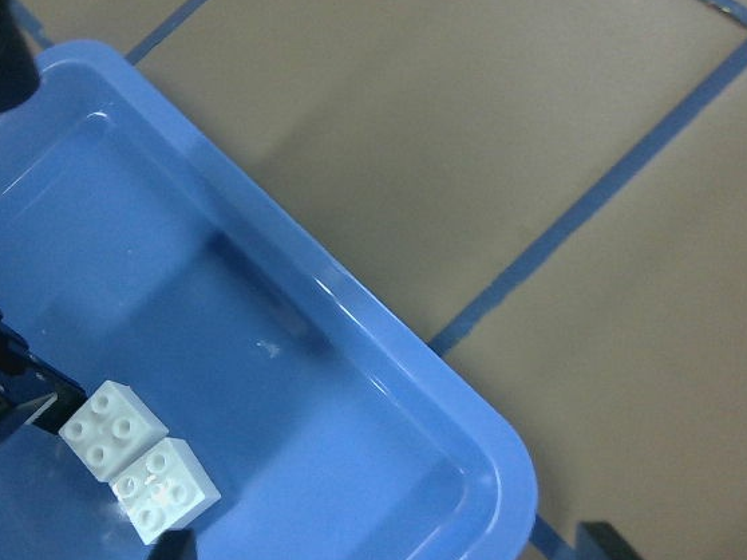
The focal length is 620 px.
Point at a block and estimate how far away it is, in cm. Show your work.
Location: (165, 489)
Opposite edges: (127, 512), (200, 465)
Span in the image = sqrt((200 - 127)^2 + (512 - 465)^2) = 87 px
Physical span ≈ 3.5 cm
Distance = focal length * physical span / span in the image = 620 * 3.5 / 87 = 24.9 cm
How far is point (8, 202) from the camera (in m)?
0.342
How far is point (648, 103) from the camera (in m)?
0.288
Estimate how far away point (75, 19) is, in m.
0.371
